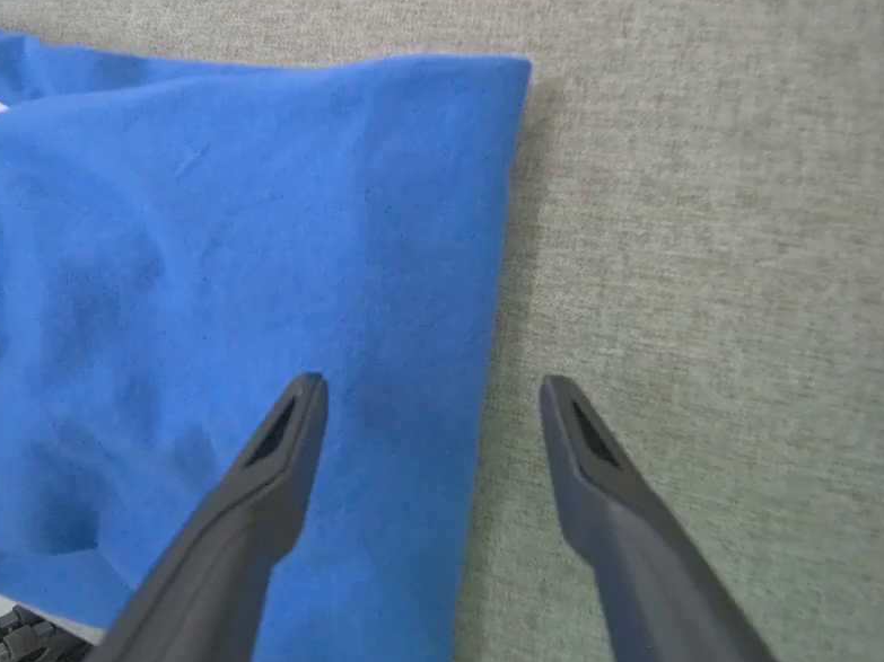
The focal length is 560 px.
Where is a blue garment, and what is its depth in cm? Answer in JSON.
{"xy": [203, 229], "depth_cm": 13.7}
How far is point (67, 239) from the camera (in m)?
0.143
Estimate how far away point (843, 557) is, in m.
0.112
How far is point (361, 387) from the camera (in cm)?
12.9
